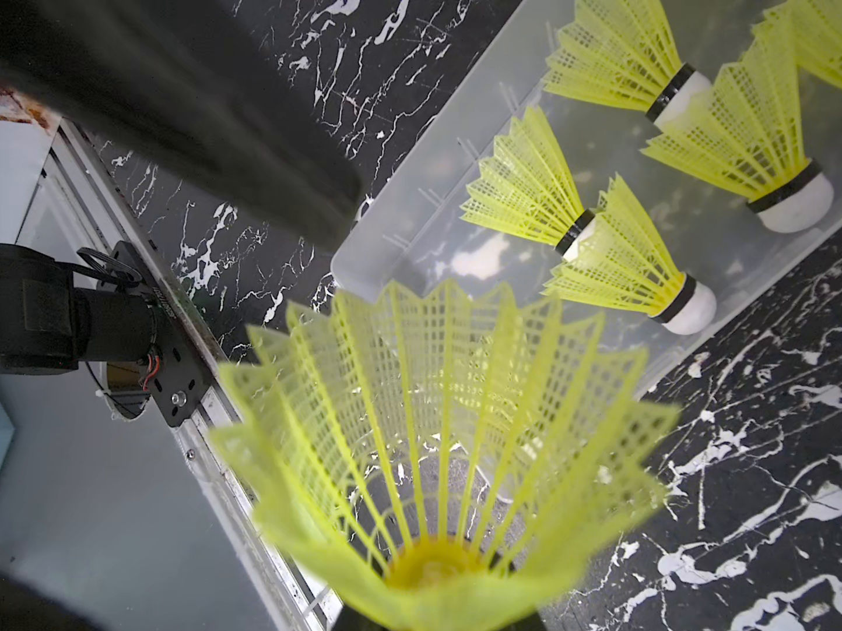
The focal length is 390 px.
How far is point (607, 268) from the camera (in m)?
0.196
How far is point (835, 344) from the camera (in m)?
0.189
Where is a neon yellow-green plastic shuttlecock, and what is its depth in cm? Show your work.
Location: (735, 141)
Opposite edges: (716, 81), (832, 187)
Apparent size = √((832 - 716)² + (187 - 81)²) = 157 px
Actual size ≈ 6.7 cm
Depth = focal length × actual size / apparent size = 390 × 6.7 / 157 = 16.6 cm
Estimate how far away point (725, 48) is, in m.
0.207
